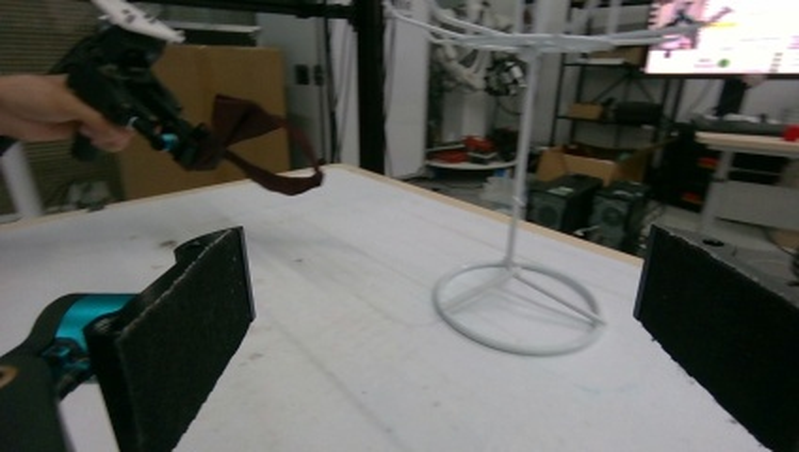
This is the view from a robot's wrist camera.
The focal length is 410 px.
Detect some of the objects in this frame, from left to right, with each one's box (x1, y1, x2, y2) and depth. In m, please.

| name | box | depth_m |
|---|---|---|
| white desk | [0, 166, 761, 452] | 0.291 |
| cardboard box | [119, 45, 290, 200] | 1.781 |
| white wire rack stand | [384, 0, 705, 356] | 0.344 |
| red object | [430, 149, 467, 164] | 3.306 |
| red object | [464, 136, 494, 153] | 3.251 |
| black speaker box | [528, 175, 603, 234] | 1.644 |
| cardboard box | [535, 143, 663, 186] | 2.466 |
| metal shelving unit | [550, 55, 684, 145] | 2.756 |
| cardboard box | [567, 104, 603, 121] | 3.051 |
| black speaker box | [590, 181, 648, 252] | 1.658 |
| monitor screen | [644, 0, 799, 77] | 1.313 |
| white desk | [697, 132, 799, 234] | 1.484 |

